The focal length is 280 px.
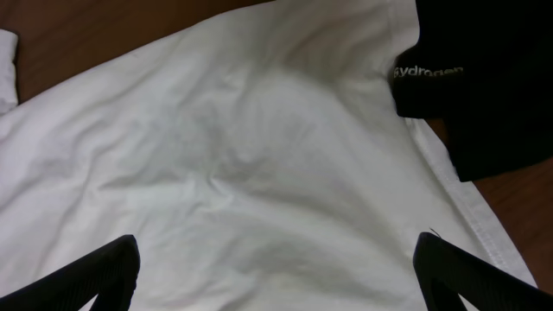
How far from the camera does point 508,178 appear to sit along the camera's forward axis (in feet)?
0.694

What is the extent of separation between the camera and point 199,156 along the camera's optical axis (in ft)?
0.848

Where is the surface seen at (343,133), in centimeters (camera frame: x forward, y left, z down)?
(23.5, -5.8, -1.7)

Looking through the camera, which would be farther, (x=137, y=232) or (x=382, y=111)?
(x=137, y=232)

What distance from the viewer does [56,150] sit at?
294 millimetres

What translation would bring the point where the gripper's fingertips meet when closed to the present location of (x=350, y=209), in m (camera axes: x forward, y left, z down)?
(0.139, -0.064, 0.011)

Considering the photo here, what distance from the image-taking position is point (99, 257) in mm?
76

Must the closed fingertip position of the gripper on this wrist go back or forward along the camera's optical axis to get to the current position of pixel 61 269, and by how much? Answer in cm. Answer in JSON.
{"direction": "back", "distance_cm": 2.6}

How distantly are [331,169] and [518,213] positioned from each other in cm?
14.3

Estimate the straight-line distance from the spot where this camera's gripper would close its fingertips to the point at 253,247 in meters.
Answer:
0.163

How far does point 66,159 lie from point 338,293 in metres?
0.301

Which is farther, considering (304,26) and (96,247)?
(96,247)

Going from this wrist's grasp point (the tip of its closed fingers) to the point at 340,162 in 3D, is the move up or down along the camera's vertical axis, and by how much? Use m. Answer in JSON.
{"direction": "up", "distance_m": 0.028}

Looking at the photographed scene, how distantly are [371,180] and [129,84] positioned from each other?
245mm

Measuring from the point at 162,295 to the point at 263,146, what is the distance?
0.581 feet

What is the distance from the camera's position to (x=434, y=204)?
0.222 m

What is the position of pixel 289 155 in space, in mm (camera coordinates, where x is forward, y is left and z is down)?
(242, -14, 1)

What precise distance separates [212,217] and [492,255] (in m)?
0.230

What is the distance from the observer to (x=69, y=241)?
0.960ft

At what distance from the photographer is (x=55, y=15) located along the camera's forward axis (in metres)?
0.296

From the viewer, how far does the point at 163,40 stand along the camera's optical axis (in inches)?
10.44

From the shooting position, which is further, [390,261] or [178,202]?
[178,202]

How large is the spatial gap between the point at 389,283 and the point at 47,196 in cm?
35.0

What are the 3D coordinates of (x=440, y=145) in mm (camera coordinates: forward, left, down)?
(221, -132, -7)

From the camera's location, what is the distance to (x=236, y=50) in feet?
0.822
